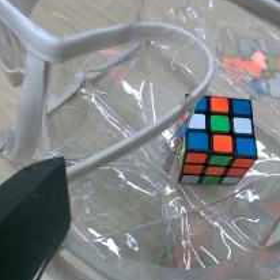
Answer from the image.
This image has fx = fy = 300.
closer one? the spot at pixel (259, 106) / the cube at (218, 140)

cube at (218, 140)

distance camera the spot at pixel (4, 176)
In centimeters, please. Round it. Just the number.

28

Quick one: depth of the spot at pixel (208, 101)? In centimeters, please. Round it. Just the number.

24

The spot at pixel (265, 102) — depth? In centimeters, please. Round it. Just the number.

31

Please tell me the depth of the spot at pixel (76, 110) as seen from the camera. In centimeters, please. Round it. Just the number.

31

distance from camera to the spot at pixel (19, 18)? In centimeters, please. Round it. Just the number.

13

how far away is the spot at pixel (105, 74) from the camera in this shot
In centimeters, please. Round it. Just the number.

33

